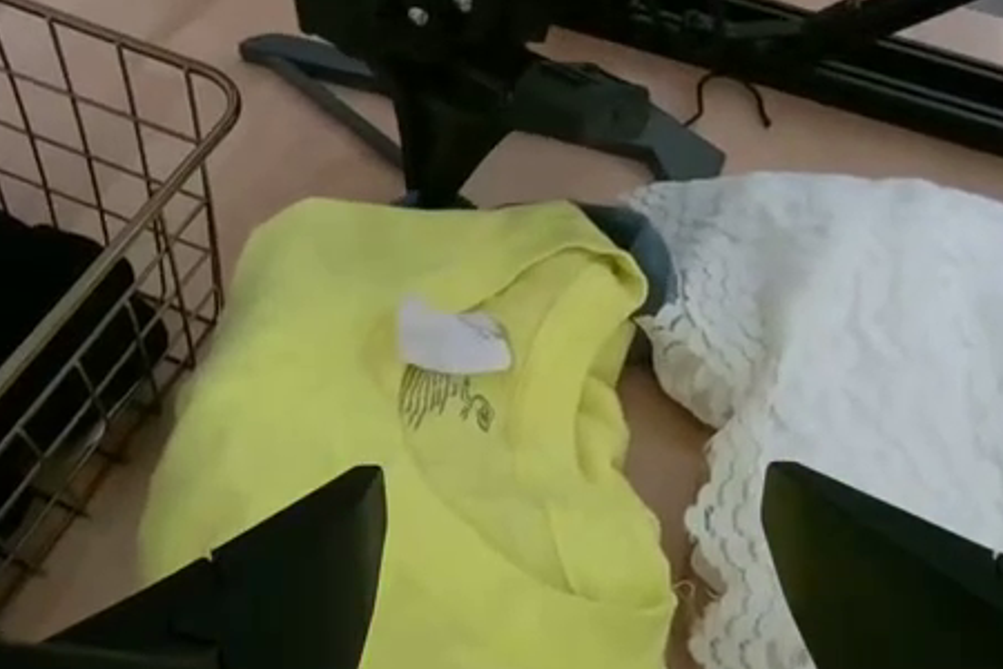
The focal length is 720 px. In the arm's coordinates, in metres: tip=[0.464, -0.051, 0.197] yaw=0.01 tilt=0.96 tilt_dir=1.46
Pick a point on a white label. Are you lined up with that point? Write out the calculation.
White label: at (451, 337)
Spot straight below the gripper: (469, 664)
Error right in the image ≈ -0.010 m
Error up in the image ≈ 0.126 m
Image right, in the arm's axes = (cos(yaw), sin(yaw)) = (cos(0.01), sin(0.01)) = (1.000, 0.010)
Image up, in the arm's axes = (-sin(yaw), cos(yaw)) = (-0.010, 1.000)
Move = error right · image right + error up · image up = -0.010 · (1.000, 0.010) + 0.126 · (-0.010, 1.000) = (-0.011, 0.126) m
Target = tip + move = (0.464, -0.051) + (-0.011, 0.126) = (0.453, 0.075) m
Length of the move = √((-0.011)² + 0.126²) = 0.126 m
Lined up (within 0.02 m)? 0.126 ≥ 0.02, so no
